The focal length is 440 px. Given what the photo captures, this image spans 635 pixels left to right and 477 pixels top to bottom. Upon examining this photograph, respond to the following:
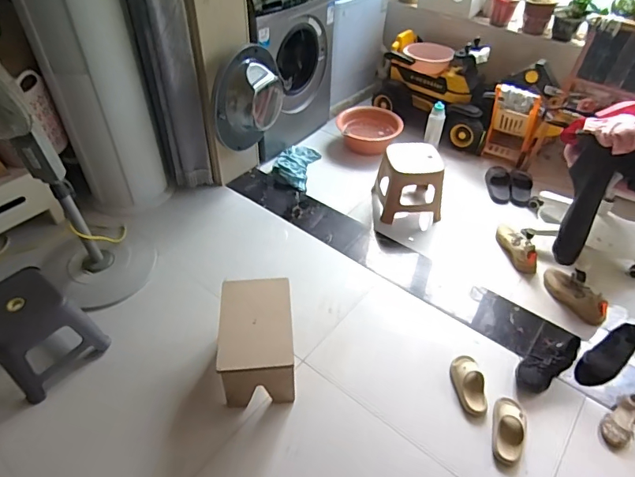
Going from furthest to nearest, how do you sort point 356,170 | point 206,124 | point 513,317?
point 356,170, point 206,124, point 513,317

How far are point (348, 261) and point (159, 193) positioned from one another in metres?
0.937

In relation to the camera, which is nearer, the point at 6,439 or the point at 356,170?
the point at 6,439

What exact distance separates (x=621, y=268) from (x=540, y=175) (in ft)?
2.450

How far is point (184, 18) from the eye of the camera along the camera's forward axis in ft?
5.270

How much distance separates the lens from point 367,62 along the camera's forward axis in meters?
2.707

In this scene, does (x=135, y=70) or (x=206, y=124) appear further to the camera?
(x=206, y=124)

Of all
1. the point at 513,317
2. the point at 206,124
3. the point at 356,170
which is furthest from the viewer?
the point at 356,170

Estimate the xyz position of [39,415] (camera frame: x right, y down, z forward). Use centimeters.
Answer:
(-84.5, 53.5, 133.9)

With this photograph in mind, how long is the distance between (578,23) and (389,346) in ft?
6.183

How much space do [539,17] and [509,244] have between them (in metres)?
1.286

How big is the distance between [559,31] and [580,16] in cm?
10.8

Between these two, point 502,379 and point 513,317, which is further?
point 513,317

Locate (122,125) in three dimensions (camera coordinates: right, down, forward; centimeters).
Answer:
(-80.4, -46.3, 181.6)

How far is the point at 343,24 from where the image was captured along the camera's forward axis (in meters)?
2.306

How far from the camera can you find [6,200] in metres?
1.659

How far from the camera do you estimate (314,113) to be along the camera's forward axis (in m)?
2.491

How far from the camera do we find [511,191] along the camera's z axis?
2.108m

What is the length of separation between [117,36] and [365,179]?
1.216m

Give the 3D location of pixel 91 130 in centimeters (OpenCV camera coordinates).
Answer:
(-91.3, -43.4, 177.5)

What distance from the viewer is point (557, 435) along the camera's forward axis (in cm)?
129.4

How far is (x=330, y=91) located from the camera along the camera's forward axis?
2500 mm

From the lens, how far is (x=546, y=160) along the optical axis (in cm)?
229.1
